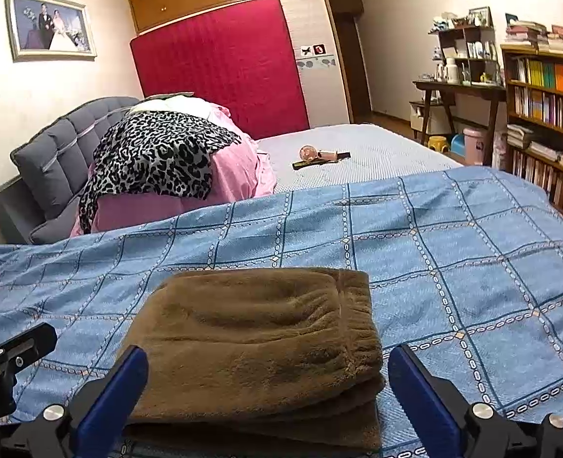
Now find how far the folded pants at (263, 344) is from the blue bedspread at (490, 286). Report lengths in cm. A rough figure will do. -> 33 cm
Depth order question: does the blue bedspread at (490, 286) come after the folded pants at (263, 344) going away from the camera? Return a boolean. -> true
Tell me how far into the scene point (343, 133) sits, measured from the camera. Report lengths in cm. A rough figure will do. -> 221 cm
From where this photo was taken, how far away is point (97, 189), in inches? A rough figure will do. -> 41 in
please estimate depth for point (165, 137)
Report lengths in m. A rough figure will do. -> 1.10 m
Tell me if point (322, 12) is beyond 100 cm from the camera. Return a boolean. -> true
